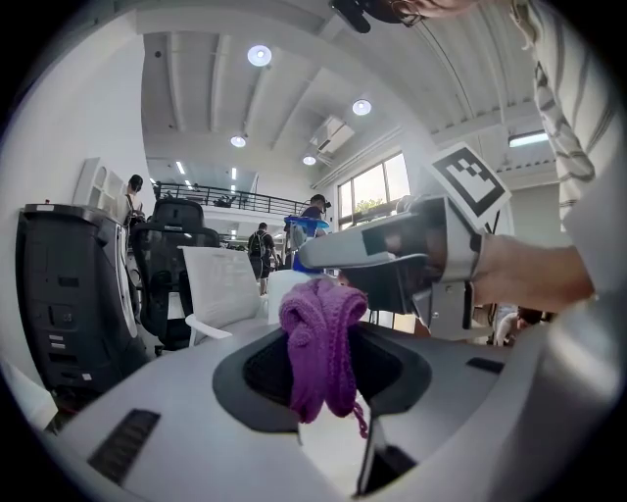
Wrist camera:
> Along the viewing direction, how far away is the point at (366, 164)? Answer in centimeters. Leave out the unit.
498.2
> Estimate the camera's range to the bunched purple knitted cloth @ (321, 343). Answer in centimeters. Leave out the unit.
7.6
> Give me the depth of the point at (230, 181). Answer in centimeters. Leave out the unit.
558.3
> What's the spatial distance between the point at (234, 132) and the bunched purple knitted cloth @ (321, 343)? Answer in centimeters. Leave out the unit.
726.5
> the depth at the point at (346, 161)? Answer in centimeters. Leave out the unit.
504.9
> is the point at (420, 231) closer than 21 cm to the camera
Yes
